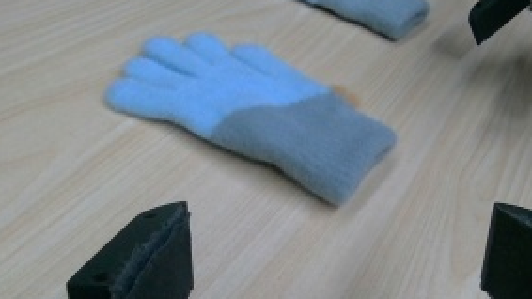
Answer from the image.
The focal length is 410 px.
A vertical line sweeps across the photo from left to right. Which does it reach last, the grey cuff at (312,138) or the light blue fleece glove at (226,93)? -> the grey cuff
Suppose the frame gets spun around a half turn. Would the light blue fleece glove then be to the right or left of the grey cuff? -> right
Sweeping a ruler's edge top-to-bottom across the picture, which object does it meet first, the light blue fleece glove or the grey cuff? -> the light blue fleece glove
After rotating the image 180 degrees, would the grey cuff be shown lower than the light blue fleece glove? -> no
